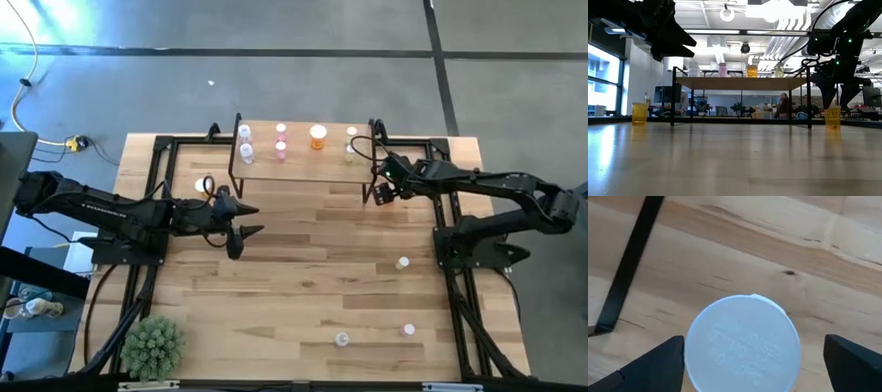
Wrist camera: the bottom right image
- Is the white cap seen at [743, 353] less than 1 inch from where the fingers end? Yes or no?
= yes
